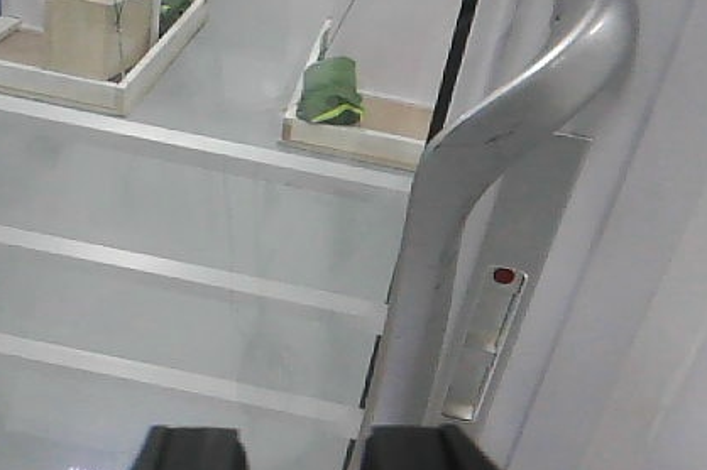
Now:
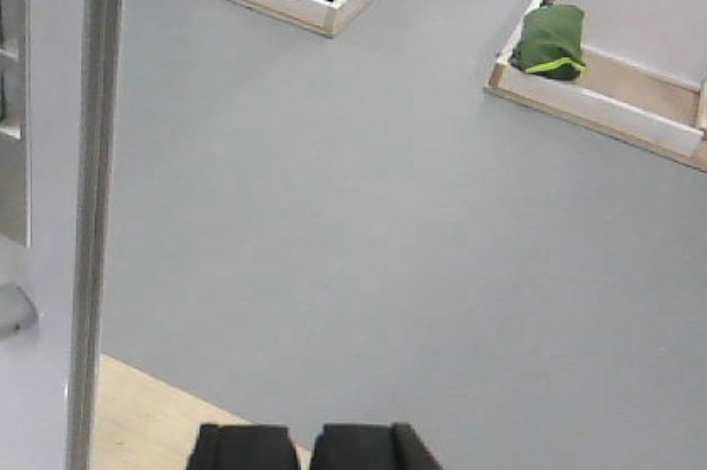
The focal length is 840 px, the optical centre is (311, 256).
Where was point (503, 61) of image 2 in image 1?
[290, 116]
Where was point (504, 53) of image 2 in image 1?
[290, 108]
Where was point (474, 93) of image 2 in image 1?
[269, 149]
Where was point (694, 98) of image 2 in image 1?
hidden
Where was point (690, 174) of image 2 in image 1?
hidden
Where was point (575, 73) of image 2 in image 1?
[356, 117]
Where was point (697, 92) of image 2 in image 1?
hidden
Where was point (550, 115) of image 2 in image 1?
[342, 159]
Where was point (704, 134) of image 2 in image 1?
hidden
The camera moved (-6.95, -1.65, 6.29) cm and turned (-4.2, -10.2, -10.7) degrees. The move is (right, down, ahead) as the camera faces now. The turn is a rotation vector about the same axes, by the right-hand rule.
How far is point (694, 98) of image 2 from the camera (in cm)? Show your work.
Same point in image 1: hidden, so can't triangulate
Depth ≈ 284.7 cm
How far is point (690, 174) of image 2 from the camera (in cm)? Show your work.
Same point in image 1: hidden, so can't triangulate
Depth ≈ 242.9 cm
